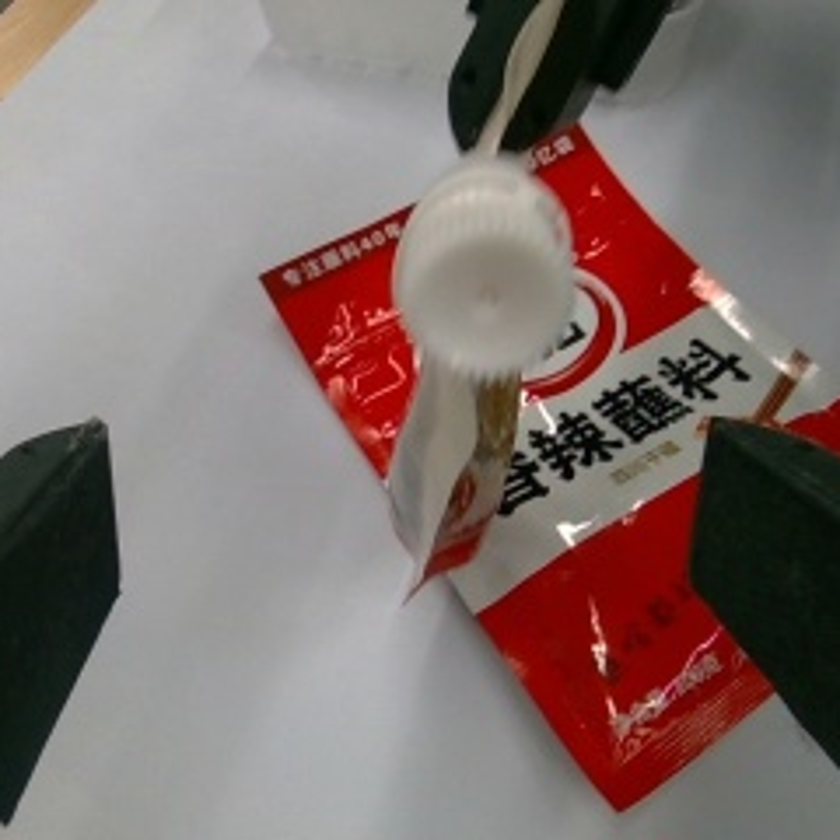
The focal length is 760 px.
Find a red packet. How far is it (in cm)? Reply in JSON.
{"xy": [638, 673], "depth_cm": 21.8}
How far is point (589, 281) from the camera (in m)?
0.306
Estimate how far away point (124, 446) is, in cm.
29.9
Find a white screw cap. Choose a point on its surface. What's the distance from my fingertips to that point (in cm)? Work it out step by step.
Where the fingertips would meet: at (391, 470), depth ≈ 11.4 cm
White screw cap: at (481, 271), depth ≈ 8.8 cm
Ahead = object depth - fingertip depth = 8.8 - 11.4 = -2.6 cm
Right of the fingertips ≈ 0.8 cm
Down from the fingertips ≈ -2.5 cm
Distance = √(ahead² + right² + down²) = √((-2.6)² + 0.8² + (-2.5)²) = 3.7 cm
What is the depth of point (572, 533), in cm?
24.2
